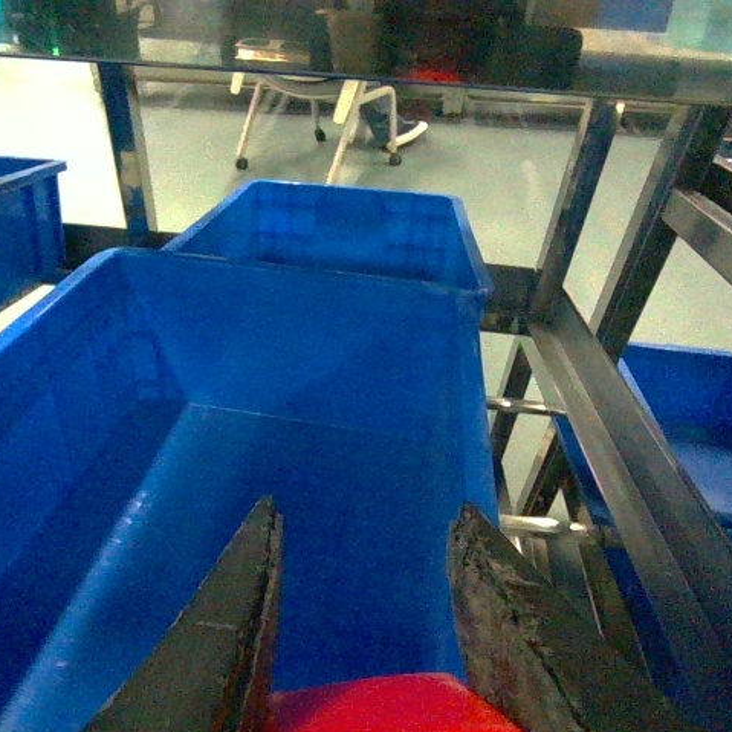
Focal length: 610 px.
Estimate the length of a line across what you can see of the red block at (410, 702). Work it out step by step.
Real size ≈ 3.0 cm
Opposite edges: (269, 702), (488, 702)
Size in pixels = 488 - 269 = 219 px
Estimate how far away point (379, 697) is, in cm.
7.4
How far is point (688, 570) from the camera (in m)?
0.497
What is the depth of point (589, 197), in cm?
86.3
